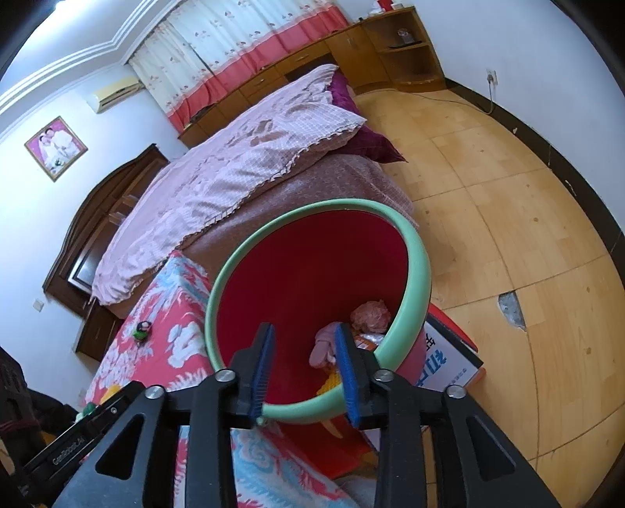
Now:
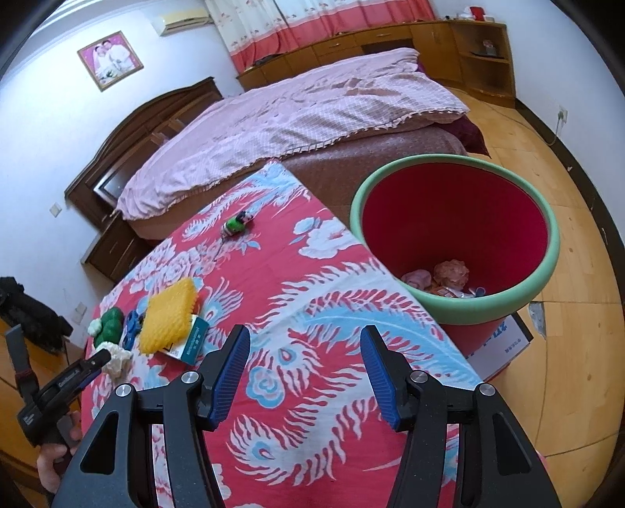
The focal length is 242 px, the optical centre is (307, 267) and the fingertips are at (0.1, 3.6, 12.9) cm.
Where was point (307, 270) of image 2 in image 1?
[170, 378]
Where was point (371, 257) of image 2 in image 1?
[200, 367]
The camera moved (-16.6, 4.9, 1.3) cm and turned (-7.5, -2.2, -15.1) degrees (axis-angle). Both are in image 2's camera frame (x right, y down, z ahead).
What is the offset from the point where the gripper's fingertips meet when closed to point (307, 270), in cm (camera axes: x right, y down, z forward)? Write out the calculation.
In image 1: (170, 378)
Lens distortion: too large to triangulate
Depth by eye ≈ 22.2 cm
Right of the camera = (x − centre x) × depth ÷ focal length = (307 − 307) × 22.2 ÷ 242 = 0.0 cm
Down from the camera = (y − centre y) × depth ÷ focal length = (270 − 267) × 22.2 ÷ 242 = 0.3 cm
From the fingertips = (right, down, depth) − fingertips = (0.0, 0.3, 22.2) − (0.1, 3.6, 12.9) = (-0.1, -3.3, 9.3) cm
Is that point where the fingertips would close? no
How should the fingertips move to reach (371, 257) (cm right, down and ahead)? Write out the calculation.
In image 1: (200, 367)
Lens distortion: too large to triangulate
Depth by eye ≈ 20.1 cm
Right of the camera ≈ 5.5 cm
Down from the camera ≈ -0.9 cm
From the fingertips = (right, down, depth) − fingertips = (5.5, -0.9, 20.1) − (0.1, 3.6, 12.9) = (5.4, -4.5, 7.2) cm
Is that point where the fingertips would close? no
